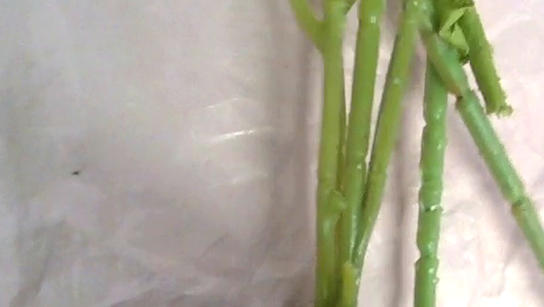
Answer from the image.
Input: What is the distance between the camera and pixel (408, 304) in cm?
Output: 10.4
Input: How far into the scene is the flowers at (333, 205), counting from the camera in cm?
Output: 9.5
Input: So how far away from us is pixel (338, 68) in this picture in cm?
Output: 9.5
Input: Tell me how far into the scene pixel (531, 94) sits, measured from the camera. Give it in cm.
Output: 11.7
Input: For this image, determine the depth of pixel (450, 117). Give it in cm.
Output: 10.8
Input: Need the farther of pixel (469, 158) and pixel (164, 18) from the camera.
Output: pixel (469, 158)
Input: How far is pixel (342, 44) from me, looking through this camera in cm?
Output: 9.5
